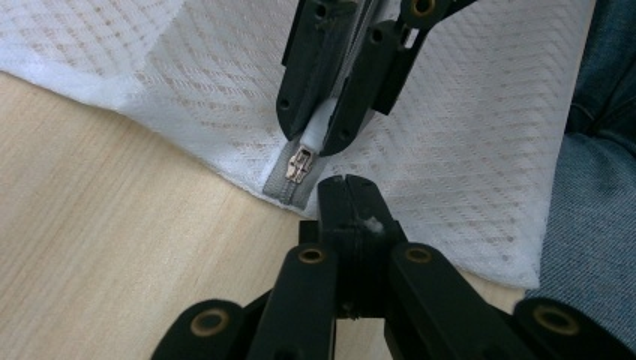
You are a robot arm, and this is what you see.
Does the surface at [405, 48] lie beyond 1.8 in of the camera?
Yep
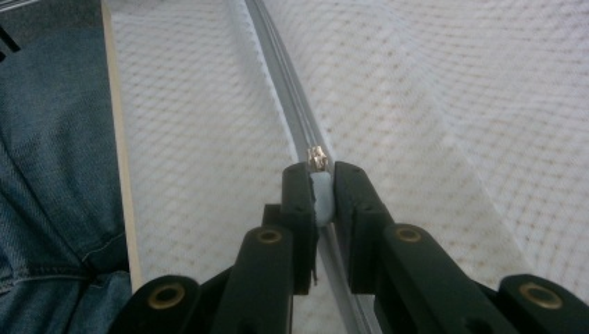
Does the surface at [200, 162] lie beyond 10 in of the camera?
Nope
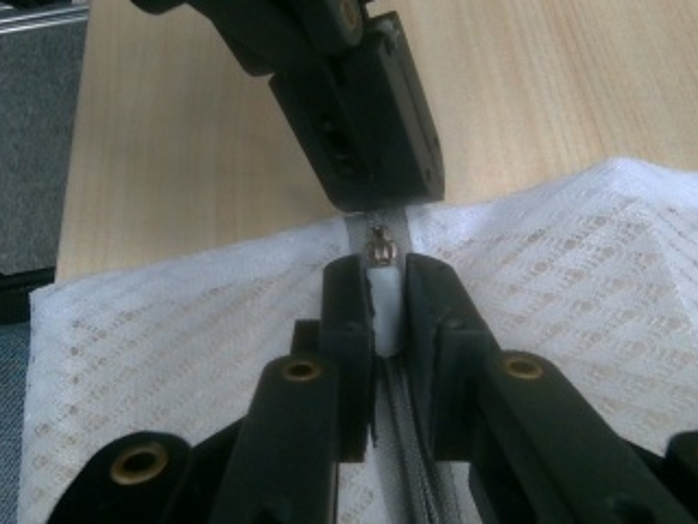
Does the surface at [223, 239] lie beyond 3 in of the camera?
Yep
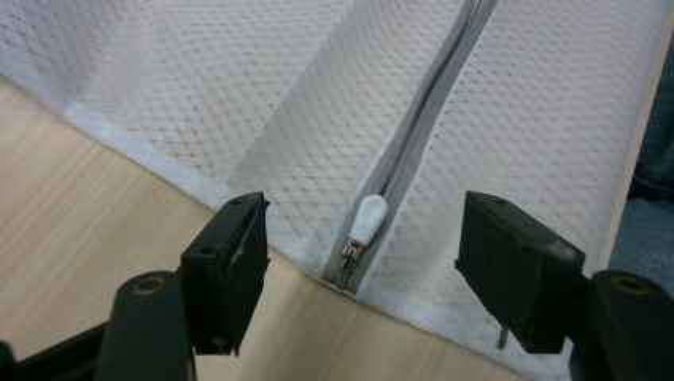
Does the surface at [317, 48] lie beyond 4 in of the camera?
Yep
